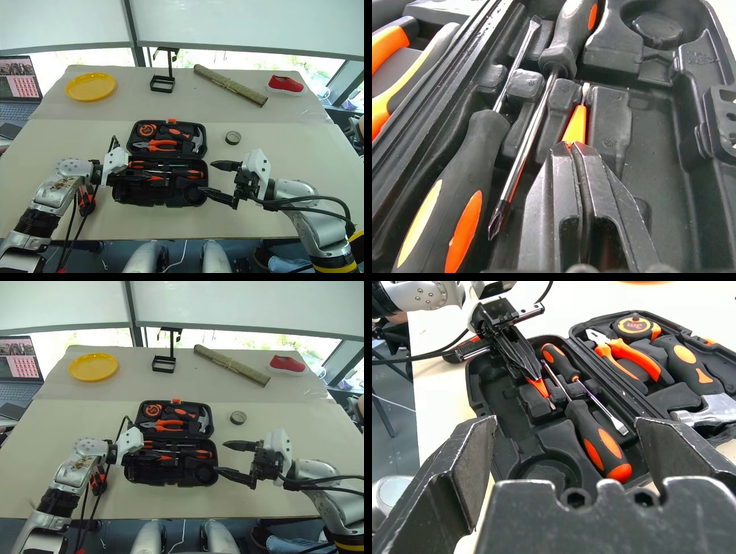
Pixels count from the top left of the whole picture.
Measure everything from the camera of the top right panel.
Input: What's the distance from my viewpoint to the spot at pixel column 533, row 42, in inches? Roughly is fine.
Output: around 6in
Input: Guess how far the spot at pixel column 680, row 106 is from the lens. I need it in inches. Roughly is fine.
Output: around 5in
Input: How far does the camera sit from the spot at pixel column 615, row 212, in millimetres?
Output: around 67mm
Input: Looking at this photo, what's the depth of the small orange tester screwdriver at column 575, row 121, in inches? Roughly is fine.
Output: around 4in
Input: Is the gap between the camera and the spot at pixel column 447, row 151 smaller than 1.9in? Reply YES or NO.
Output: NO
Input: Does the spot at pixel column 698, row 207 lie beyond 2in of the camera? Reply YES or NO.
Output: YES
